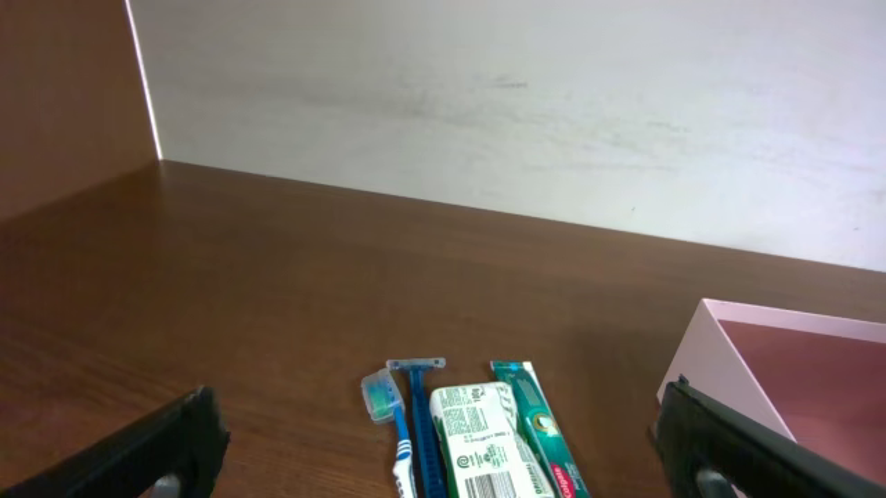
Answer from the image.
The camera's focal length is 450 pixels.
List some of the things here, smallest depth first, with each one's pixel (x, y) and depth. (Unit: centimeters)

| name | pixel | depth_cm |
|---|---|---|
| white green soap package | [483, 450] | 25.9 |
| blue disposable razor | [434, 479] | 26.0 |
| green toothpaste tube | [537, 425] | 29.5 |
| blue white toothbrush | [382, 399] | 31.2 |
| pink box | [818, 382] | 32.3 |

